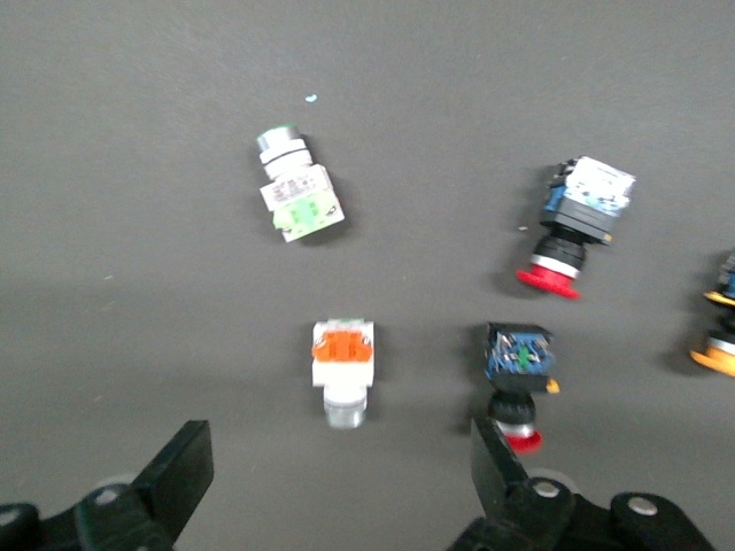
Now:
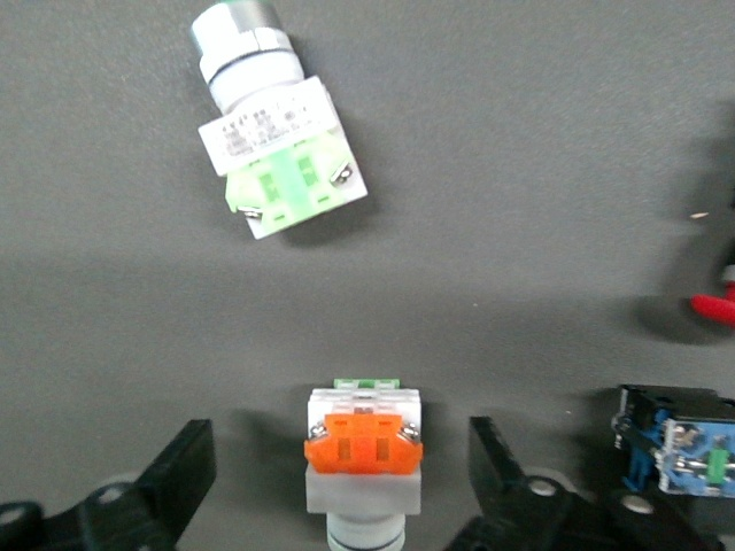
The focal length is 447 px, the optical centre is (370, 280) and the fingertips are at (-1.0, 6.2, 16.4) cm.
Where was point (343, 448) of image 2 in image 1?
[332, 349]
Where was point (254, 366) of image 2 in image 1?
[282, 311]
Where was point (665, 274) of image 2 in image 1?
[507, 260]
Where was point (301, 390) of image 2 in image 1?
[309, 325]
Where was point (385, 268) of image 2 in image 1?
[354, 257]
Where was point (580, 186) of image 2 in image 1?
[460, 213]
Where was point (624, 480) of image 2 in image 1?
[487, 374]
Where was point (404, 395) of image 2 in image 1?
[365, 324]
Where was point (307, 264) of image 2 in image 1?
[312, 255]
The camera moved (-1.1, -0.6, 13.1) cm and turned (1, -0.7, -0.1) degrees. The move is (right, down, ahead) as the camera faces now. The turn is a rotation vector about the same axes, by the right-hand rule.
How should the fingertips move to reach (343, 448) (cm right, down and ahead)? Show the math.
Same point in image 1: (332, 349)
Lens distortion: small
Corrected for the turn = (332, 349) rotated by (-1, 0.7, 0.1) degrees = (337, 357)
Disparity in y = 357 - 448 = -91 px
Pixels from centre = 357 - 280 = 77 px
Depth = (focal length · move down - pixels from centre · move ahead) / disparity = (447 · (-0.6) - 77 · 13.1) / (-91) = (-268.2 - 1008.7) / (-91) = -1276.9 / (-91) = 14.0 cm
Right of the camera = (x - centre x) · depth / focal length = (343 - 370) · 14.0 / 447 = -0.8 cm
Down from the camera = (y - centre y) · depth / focal length = (448 - 280) · 14.0 / 447 = 5.3 cm
From the fingertips = (right, down, depth) - fingertips = (-0.8, 5.3, 14.0) - (-1.0, 6.2, 16.4) = (0.2, -0.9, -2.4) cm
If I closed now, would that point be between the fingertips? maybe
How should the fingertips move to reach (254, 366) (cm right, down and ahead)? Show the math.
Same point in image 1: (282, 311)
Lens distortion: small
Corrected for the turn = (282, 311) rotated by (-1, 0.7, 0.1) degrees = (287, 319)
Disparity in y = 319 - 366 = -47 px
Pixels from centre = 319 - 280 = 39 px
Depth = (focal length · move down - pixels from centre · move ahead) / disparity = (447 · (-0.6) - 39 · 13.1) / (-47) = (-268.2 - 510.9) / (-47) = -779.1 / (-47) = 16.6 cm
Right of the camera = (x - centre x) · depth / focal length = (254 - 370) · 16.6 / 447 = -4.3 cm
Down from the camera = (y - centre y) · depth / focal length = (366 - 280) · 16.6 / 447 = 3.2 cm
From the fingertips = (right, down, depth) - fingertips = (-4.3, 3.2, 16.6) - (-1.0, 6.2, 16.4) = (-3.3, -3.0, 0.2) cm
If I closed now, would that point be between the fingertips? no
